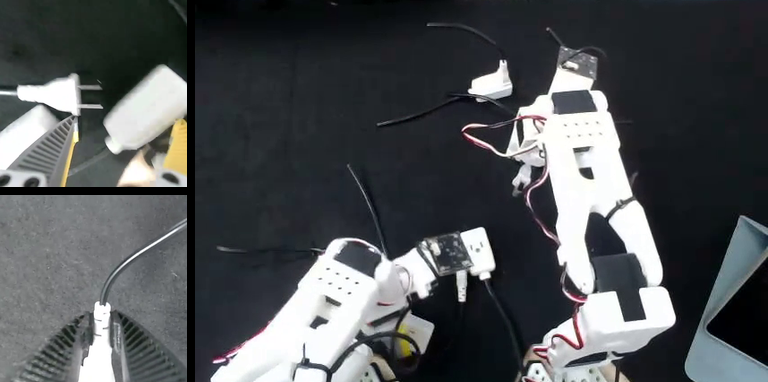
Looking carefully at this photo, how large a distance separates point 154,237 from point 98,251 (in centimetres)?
4.0

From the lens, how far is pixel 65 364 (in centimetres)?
9.4

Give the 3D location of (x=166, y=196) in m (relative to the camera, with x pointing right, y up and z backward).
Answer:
(0.046, 0.058, -0.151)

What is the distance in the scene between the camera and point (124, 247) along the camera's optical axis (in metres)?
0.168

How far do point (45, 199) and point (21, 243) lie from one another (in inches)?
1.45

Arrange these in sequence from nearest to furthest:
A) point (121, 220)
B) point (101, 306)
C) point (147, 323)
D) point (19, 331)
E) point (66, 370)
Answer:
point (66, 370) < point (101, 306) < point (121, 220) < point (147, 323) < point (19, 331)

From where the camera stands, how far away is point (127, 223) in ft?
0.532

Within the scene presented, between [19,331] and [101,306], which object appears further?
[19,331]

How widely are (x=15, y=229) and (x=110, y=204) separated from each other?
0.230ft

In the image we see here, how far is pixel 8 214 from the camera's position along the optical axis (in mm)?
177

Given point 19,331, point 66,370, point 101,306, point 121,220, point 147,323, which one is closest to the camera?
point 66,370

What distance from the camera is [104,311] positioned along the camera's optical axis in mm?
132

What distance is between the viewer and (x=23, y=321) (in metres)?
0.205

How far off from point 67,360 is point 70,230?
0.332ft

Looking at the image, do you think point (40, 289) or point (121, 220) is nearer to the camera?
point (121, 220)

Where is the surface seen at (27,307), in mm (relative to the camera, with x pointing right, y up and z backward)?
(-52, -15, -200)

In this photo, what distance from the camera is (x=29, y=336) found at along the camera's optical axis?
20.9cm

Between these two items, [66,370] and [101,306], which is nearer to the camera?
[66,370]

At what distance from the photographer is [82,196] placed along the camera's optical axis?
0.162 m

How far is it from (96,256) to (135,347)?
88mm

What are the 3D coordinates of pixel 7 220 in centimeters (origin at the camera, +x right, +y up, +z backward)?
(-6.0, 4.8, -17.8)

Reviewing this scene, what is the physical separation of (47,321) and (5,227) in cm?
7.8

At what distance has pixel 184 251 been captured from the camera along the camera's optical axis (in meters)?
0.161
